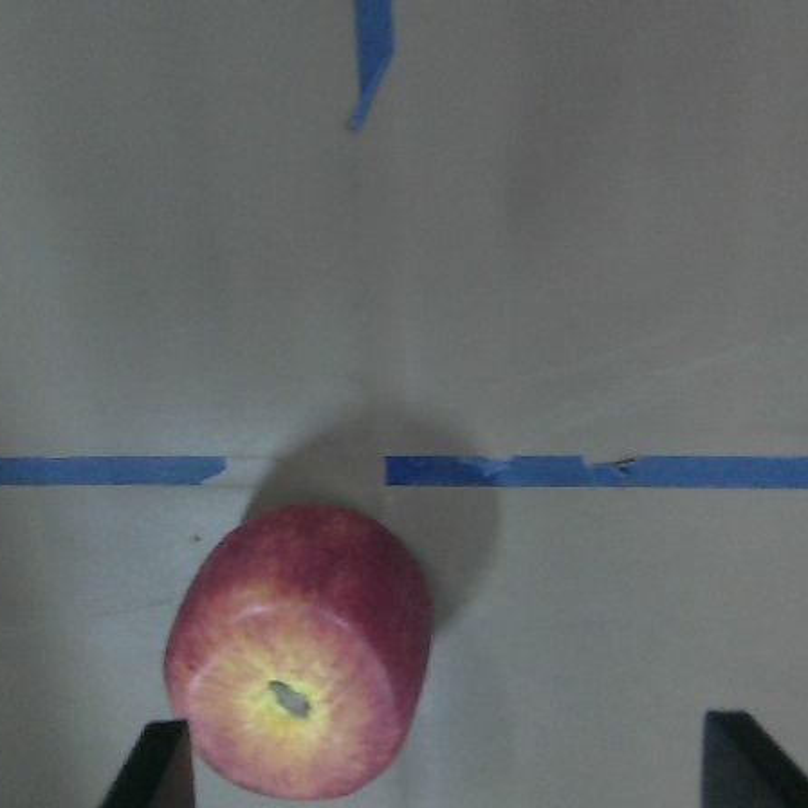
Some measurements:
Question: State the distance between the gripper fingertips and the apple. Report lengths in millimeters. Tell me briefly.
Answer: Roughly 62 millimeters.

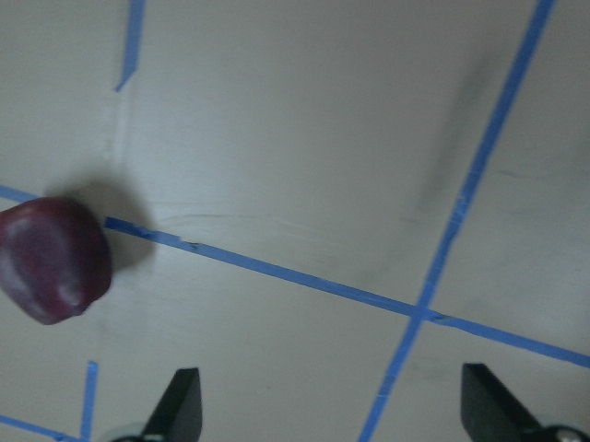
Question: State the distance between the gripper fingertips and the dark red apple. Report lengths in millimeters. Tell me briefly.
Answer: Roughly 218 millimeters.

